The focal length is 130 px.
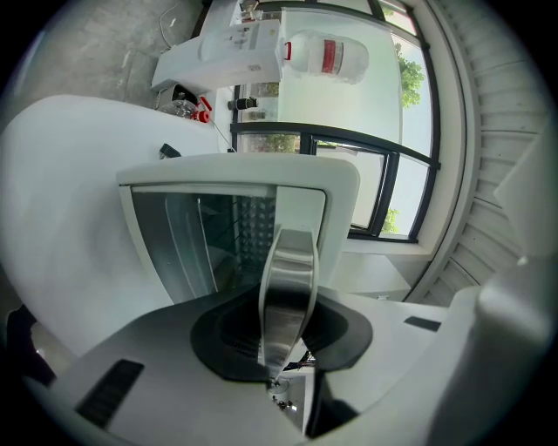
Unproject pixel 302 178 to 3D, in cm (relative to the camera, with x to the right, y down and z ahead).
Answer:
(1.7, -2.9, 8.6)

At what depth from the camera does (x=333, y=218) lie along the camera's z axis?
8.8 cm

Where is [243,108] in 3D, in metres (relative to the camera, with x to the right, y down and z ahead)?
(-0.288, -0.935, 0.883)

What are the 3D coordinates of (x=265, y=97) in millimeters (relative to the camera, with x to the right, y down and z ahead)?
(-121, -1157, 972)

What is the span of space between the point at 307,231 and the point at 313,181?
3.4cm

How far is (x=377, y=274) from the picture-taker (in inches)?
30.12

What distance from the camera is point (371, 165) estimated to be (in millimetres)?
1105

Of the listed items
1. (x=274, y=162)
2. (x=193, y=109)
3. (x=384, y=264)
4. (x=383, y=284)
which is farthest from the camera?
(x=384, y=264)

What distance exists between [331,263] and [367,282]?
88.7 centimetres

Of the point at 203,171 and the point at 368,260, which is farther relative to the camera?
the point at 368,260

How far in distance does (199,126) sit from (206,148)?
62 millimetres

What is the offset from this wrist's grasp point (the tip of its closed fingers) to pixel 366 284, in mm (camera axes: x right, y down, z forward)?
(545, 348, 581)

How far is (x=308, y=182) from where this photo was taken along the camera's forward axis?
8.7 centimetres

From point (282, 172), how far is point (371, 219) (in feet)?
4.992

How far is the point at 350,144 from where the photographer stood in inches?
37.72

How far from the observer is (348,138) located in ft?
2.987

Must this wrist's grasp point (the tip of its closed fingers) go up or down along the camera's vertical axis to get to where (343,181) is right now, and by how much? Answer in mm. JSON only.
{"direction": "up", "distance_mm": 75}

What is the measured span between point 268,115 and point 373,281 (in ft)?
5.189

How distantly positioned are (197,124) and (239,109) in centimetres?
94.5

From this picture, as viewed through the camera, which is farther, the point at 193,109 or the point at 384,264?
the point at 384,264

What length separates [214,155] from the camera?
0.281 ft

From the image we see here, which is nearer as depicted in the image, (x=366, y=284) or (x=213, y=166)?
(x=213, y=166)

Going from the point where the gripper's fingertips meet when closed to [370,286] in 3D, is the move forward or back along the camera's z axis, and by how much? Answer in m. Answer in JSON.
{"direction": "forward", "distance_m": 0.565}

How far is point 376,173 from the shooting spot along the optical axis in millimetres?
1115

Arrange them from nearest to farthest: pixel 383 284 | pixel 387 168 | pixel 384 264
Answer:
pixel 383 284 < pixel 384 264 < pixel 387 168

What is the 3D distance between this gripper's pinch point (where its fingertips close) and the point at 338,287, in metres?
0.741

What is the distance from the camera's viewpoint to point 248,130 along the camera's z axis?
0.983 meters
